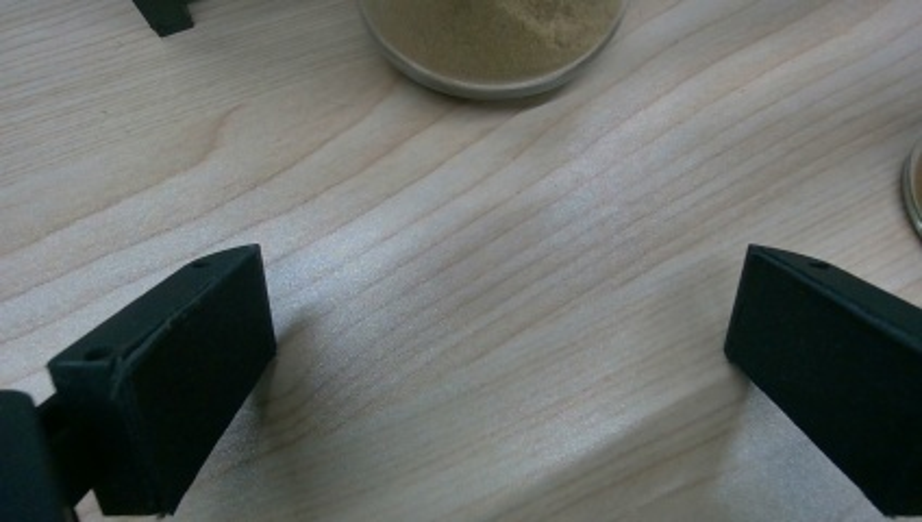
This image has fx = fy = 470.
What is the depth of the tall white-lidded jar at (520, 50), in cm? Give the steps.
True size ≈ 6.5 cm
Opposite edges: (381, 50), (601, 50)
Size in pixels = 601 − 381 = 220 px
Depth = focal length × true size / size in pixels = 470 × 6.5 / 220 = 13.9 cm
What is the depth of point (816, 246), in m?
0.123
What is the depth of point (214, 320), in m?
0.072
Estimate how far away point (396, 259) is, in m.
0.120
